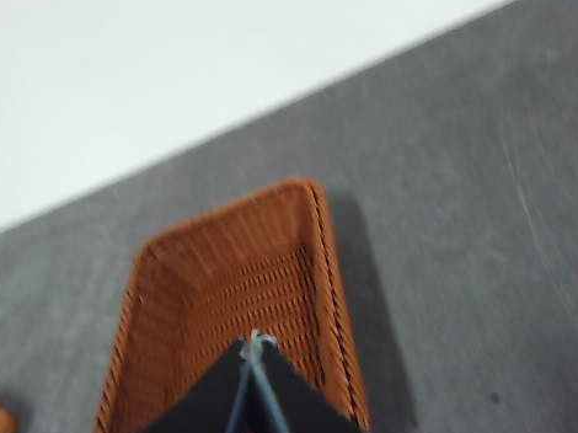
Input: Of the two, the spot at [183, 116] and the spot at [385, 400], which one is farther back? Reply in plain English.
Output: The spot at [183, 116] is the more distant one.
Input: Camera-wise, the spot at [514, 73] or the spot at [554, 372], which is closer? Reply in plain English.
Output: The spot at [554, 372], I think.
Input: Estimate how far from the lens the spot at [408, 278] is. Round it. Reply in plain English.
Output: That's 45 cm.
Input: Is the spot at [519, 79] located more distant from the camera compared to the spot at [477, 431]? (Y/N)
Output: Y
